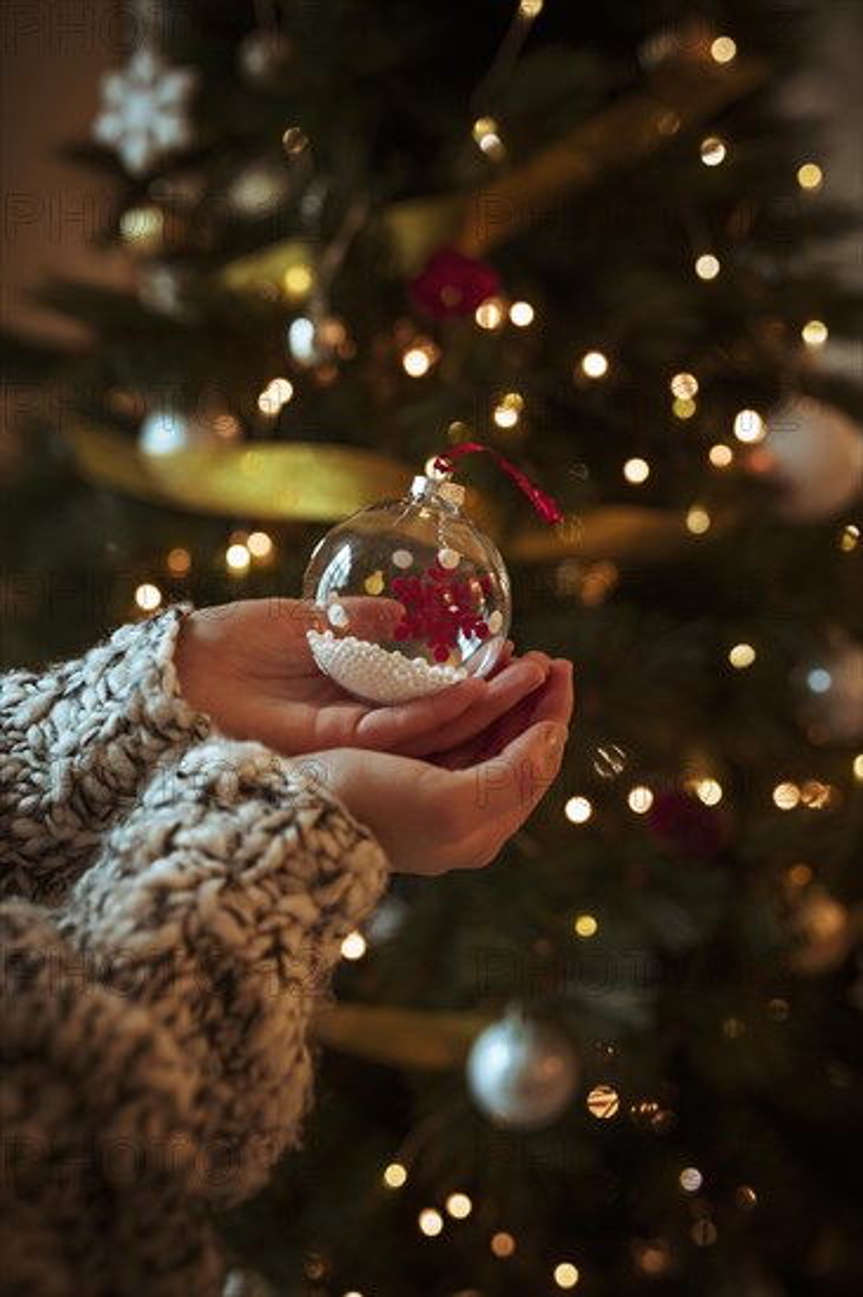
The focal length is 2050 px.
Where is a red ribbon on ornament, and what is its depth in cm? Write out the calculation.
Location: (517, 477)
Edges: (453, 449), (562, 515)
Size in pixels = sqrt((562 - 453)**2 + (515 - 449)**2) = 127 px
Real size ~ 5.4 cm
Depth = focal length * real size / size in pixels = 2050 * 5.4 / 127 = 87.2 cm
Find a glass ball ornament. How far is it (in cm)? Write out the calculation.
Location: (409, 597)
Edges: (357, 696), (463, 489)
Size in pixels = sqrt((463 - 357)**2 + (696 - 489)**2) = 233 px
Real size ~ 9.7 cm
Depth = focal length * real size / size in pixels = 2050 * 9.7 / 233 = 85.3 cm
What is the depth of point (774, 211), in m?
1.410
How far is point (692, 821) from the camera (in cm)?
128.9
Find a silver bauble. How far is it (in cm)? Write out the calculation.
Location: (522, 1071)
Edges: (510, 1012), (534, 1128)
Size in pixels = sqrt((534 - 510)**2 + (1128 - 1012)**2) = 118 px
Real size ~ 7.1 cm
Depth = focal length * real size / size in pixels = 2050 * 7.1 / 118 = 123.3 cm
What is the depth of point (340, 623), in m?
0.855
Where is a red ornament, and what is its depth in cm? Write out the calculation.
Location: (439, 609)
Edges: (392, 593), (486, 623)
Size in pixels = sqrt((486 - 392)**2 + (623 - 593)**2) = 99 px
Real size ~ 4.1 cm
Depth = focal length * real size / size in pixels = 2050 * 4.1 / 99 = 84.9 cm
